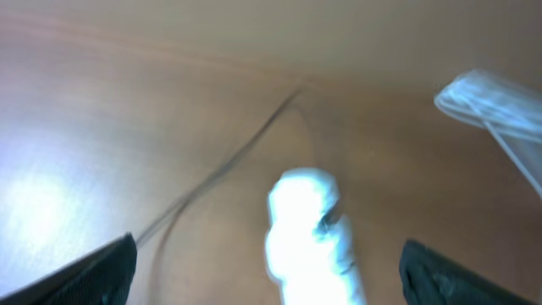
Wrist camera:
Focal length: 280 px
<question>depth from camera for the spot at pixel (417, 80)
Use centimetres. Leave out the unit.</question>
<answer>48.7</answer>
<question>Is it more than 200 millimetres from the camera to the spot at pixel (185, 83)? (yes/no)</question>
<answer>yes</answer>
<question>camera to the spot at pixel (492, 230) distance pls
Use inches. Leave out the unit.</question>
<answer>13.8</answer>
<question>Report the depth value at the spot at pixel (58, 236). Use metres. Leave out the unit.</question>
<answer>0.301</answer>
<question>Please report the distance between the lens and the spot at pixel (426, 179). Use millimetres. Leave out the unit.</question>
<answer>383</answer>
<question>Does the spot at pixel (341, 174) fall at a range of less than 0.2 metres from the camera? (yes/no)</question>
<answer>no</answer>
